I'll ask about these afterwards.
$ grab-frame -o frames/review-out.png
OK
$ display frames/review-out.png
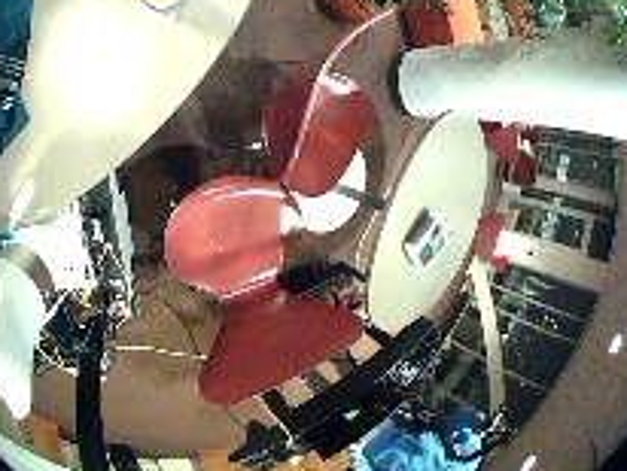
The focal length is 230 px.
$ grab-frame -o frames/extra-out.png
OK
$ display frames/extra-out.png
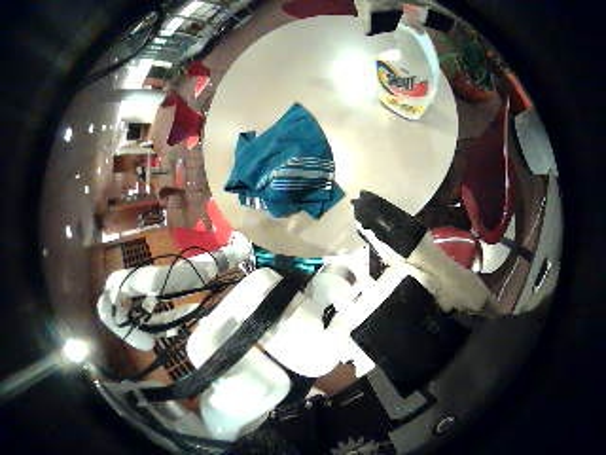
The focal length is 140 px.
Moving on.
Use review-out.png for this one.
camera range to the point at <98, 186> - 21.4 in
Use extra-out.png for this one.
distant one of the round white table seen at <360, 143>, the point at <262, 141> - the point at <262, 141>
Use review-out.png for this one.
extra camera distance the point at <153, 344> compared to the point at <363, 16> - 13.9 in
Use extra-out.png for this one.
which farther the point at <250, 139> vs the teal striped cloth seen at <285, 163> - the point at <250, 139>
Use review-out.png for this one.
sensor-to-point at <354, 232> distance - 67.7 in
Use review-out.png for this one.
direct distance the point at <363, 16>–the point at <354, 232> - 55.9 in
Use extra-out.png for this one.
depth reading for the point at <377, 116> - 9.6 in
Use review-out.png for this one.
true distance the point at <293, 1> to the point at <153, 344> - 84.4 in
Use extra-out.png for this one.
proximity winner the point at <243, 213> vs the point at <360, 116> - the point at <360, 116>
